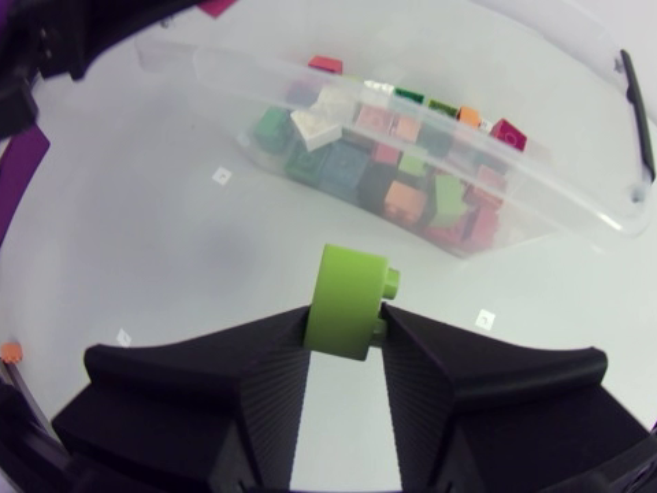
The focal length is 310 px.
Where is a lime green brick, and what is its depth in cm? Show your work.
Position in the image: (341, 296)
Edge pixels: (313, 295), (379, 310)
Size in pixels = sqrt((379 - 313)^2 + (310 - 295)^2) = 68 px
Physical size: about 1.8 cm
Depth = focal length * physical size / size in pixels = 310 * 1.8 / 68 = 8.2 cm
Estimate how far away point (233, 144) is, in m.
0.300
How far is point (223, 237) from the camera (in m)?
0.270
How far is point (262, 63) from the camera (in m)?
0.106
